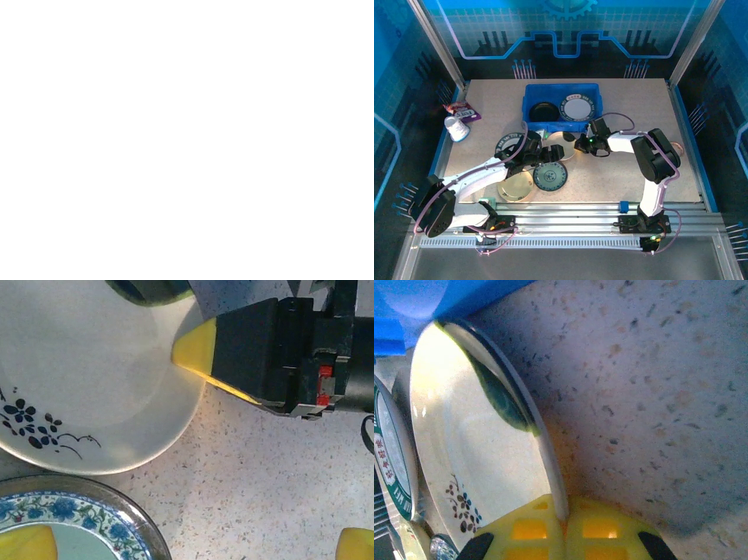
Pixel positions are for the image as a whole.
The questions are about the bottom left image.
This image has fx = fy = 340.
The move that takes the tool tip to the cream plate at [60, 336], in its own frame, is 3.0 in to the left, 1.2 in up and 4.7 in forward.
